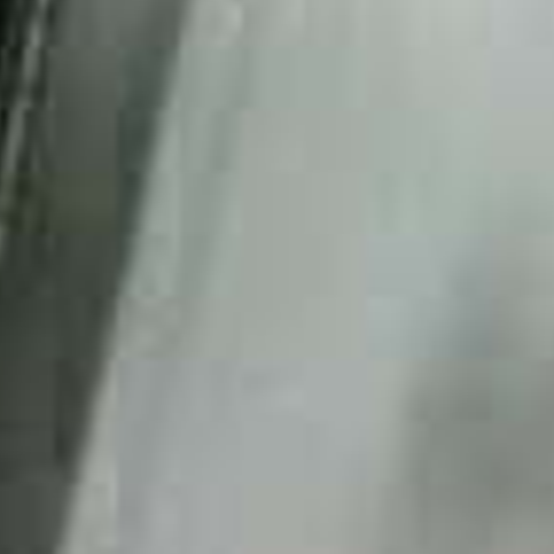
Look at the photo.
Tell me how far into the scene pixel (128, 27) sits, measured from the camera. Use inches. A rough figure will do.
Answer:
8 inches.
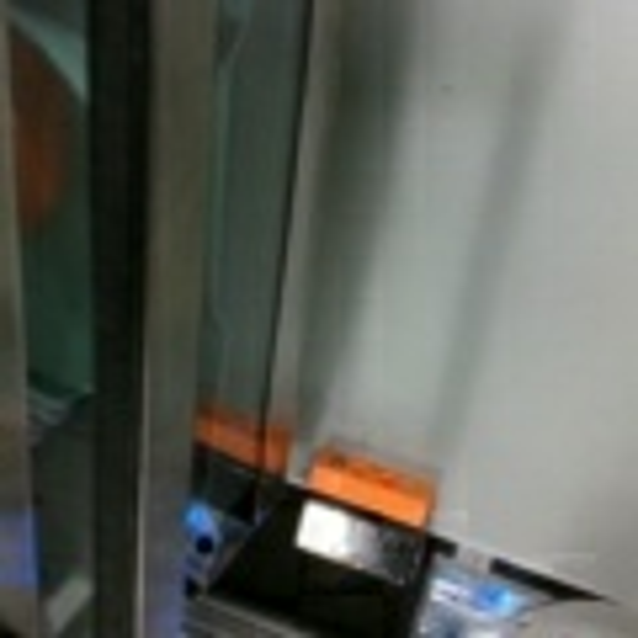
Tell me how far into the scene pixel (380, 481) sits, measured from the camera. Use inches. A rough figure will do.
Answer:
15 inches.
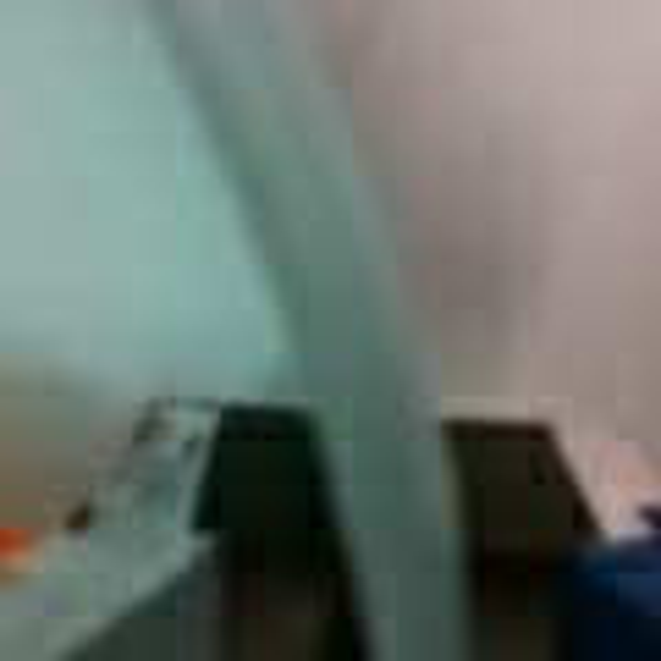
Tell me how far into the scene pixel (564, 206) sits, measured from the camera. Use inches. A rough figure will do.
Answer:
8 inches.
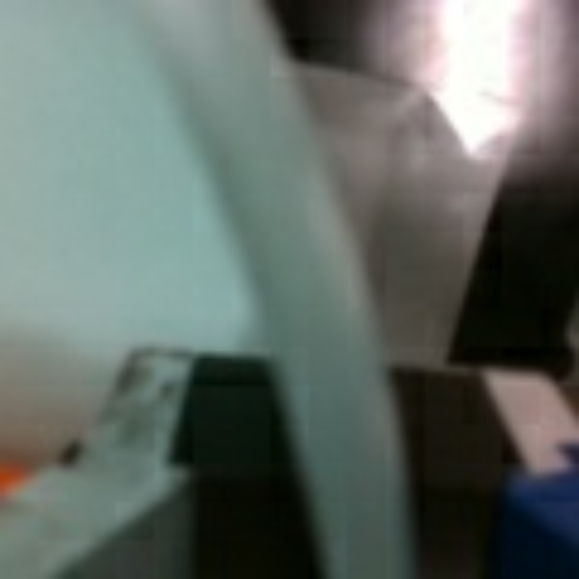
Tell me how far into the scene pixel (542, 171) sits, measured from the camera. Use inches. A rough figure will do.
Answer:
8 inches.
